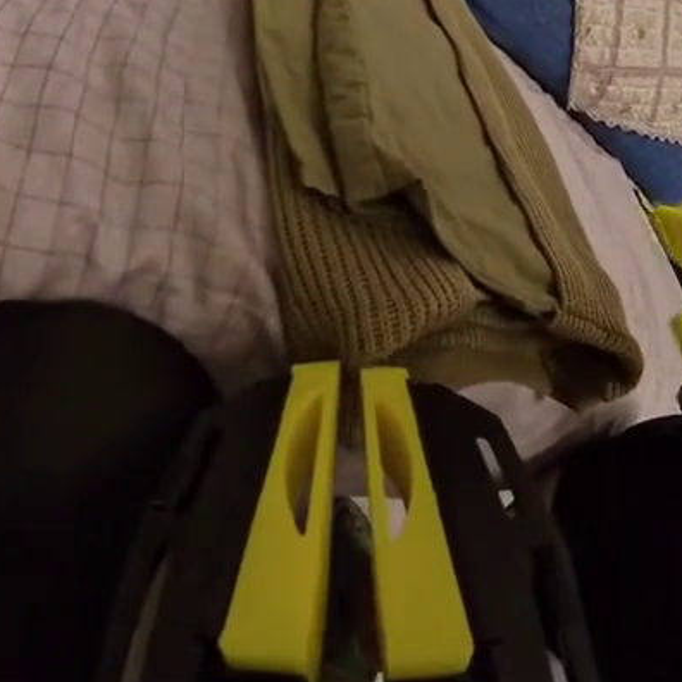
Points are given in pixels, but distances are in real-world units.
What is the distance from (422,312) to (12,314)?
0.195 meters

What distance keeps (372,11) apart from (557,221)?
0.702 ft

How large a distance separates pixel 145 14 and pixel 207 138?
0.361 ft

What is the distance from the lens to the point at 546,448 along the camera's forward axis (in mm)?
499

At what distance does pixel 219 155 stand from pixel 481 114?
228 millimetres

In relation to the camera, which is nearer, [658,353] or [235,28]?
[235,28]

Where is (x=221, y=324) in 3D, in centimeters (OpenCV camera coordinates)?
(-6.4, -0.9, 25.6)

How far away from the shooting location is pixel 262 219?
0.257 meters

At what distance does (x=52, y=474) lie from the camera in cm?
17.9

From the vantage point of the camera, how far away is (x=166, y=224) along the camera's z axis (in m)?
0.228

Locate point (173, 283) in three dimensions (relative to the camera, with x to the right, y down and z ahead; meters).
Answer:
(-0.085, -0.030, 0.238)

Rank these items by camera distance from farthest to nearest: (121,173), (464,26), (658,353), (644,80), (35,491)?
(644,80) → (658,353) → (464,26) → (121,173) → (35,491)

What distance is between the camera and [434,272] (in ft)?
0.796

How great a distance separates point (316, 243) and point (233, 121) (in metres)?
0.097

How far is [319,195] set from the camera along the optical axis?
0.820 ft

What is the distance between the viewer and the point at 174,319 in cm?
24.7

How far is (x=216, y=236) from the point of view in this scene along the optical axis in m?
0.240

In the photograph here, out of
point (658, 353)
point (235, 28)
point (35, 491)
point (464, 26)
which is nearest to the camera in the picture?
point (35, 491)

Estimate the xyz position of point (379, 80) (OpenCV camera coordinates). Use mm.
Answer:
(21, -150, 256)

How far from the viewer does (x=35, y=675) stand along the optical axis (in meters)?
0.145

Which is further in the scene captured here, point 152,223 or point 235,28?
point 235,28

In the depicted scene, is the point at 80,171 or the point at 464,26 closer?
the point at 80,171

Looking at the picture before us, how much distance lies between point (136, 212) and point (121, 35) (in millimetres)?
123
